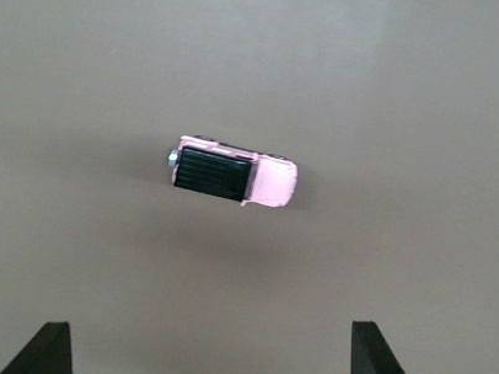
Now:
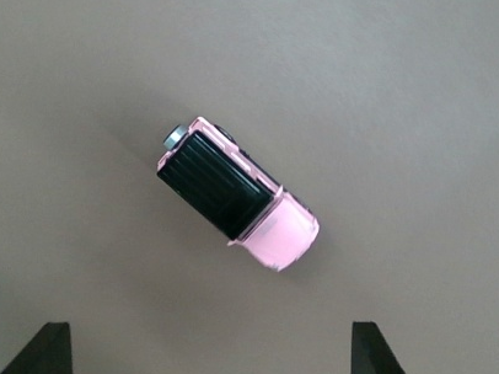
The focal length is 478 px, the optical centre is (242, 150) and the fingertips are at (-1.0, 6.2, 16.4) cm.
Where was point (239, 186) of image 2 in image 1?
[227, 166]
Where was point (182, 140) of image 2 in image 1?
[179, 157]
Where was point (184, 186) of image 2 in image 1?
[195, 184]
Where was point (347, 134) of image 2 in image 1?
[282, 96]
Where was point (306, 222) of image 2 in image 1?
[284, 166]
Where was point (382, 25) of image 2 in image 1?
[266, 14]
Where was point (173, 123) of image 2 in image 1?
[166, 149]
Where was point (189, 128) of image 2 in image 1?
[179, 147]
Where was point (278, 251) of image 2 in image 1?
[276, 194]
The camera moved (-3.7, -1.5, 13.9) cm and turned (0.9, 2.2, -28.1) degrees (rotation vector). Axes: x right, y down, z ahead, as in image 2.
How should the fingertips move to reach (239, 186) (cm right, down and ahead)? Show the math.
Match in image 1: (227, 166)
Lens distortion: small
Corrected for the turn = (227, 166) rotated by (-0.9, -2.2, 28.1) degrees = (202, 160)
Disparity in x = 202 - 239 = -37 px
Pixels from centre = 202 - 242 = -40 px
Depth = (focal length × move right - pixels from centre × move ahead) / disparity = (478 × (-3.7) - (-40) × 13.9) / (-37) = (-1768.6 - (-556)) / (-37) = -1212.6 / (-37) = 32.8 cm
Right of the camera = (x - centre x) × depth / focal length = (239 - 242) × 32.8 / 478 = -0.2 cm
Down from the camera = (y - centre y) × depth / focal length = (186 - 150) × 32.8 / 478 = 2.5 cm
Offset = (right, down, depth) - fingertips = (-0.2, 2.5, 32.8) - (-1.0, 6.2, 16.4) = (0.8, -3.7, 16.4) cm
If I closed now, would that point be between the fingertips? no
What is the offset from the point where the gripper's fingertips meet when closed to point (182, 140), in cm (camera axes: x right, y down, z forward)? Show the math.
Match in image 1: (179, 157)
Lens distortion: small, but there's too little parallax to triangulate reliably
Depth by eye ≈ 32.4 cm
Right of the camera = (x - centre x) × depth / focal length = (182 - 242) × 32.4 / 478 = -4.1 cm
Down from the camera = (y - centre y) × depth / focal length = (140 - 150) × 32.4 / 478 = -0.7 cm
Offset = (right, down, depth) - fingertips = (-4.1, -0.7, 32.4) - (-1.0, 6.2, 16.4) = (-3.1, -6.9, 16.0) cm
If I closed now, would that point be between the fingertips? no
